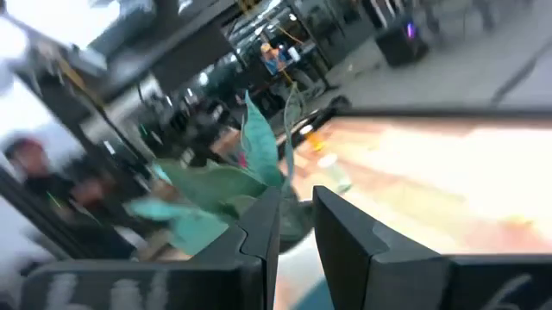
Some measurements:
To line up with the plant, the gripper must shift left.
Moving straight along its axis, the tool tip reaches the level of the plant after 120 millimeters.
